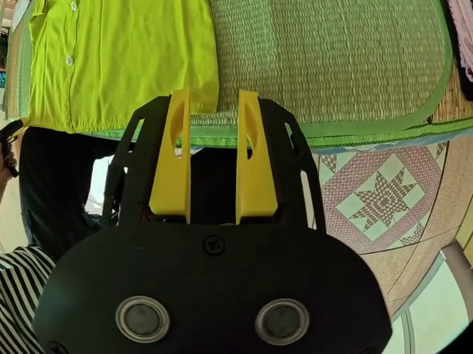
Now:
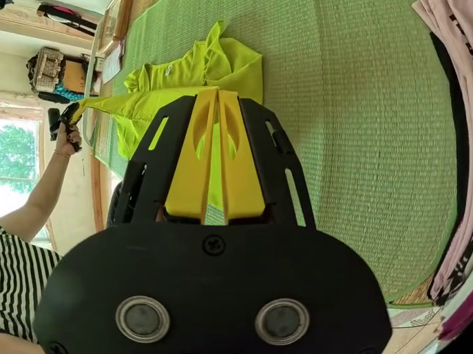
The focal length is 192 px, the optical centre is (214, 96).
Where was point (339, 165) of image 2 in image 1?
out of view
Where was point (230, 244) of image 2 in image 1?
on the gripper
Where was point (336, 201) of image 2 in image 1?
out of view
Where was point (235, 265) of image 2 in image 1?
on the gripper
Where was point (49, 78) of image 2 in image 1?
out of view
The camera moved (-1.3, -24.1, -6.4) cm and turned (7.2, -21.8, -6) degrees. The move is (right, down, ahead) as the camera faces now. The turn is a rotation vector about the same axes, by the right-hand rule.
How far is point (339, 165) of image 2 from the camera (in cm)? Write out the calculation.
In image 1: out of view, so can't triangulate
Depth by eye ≈ 22.2 cm
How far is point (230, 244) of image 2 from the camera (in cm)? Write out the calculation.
In image 1: it moves with the camera, so can't triangulate
Depth by eye ≈ 4.5 cm
